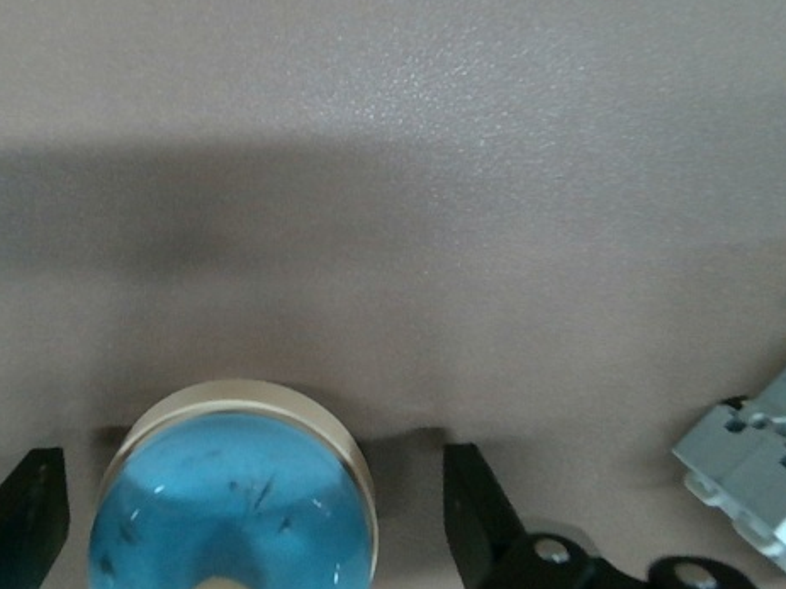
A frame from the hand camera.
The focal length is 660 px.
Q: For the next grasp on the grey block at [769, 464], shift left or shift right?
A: right
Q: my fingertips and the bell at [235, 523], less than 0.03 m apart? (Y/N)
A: N
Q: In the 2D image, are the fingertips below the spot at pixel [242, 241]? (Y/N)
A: Y
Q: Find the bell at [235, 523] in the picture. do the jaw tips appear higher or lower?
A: higher
